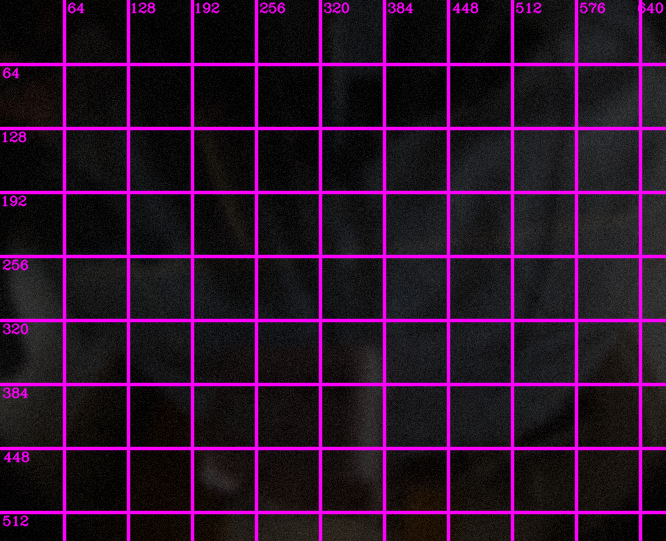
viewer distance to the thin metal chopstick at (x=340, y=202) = 135 mm
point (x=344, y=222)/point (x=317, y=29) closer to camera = point (x=317, y=29)
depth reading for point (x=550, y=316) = 157 mm
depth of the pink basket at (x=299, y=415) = 153 mm
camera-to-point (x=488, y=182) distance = 117 mm
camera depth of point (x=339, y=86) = 102 mm
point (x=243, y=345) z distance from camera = 213 mm
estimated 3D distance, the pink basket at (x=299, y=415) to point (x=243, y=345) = 89 mm
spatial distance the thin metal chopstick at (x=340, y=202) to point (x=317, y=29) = 94 mm
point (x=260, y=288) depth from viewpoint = 176 mm
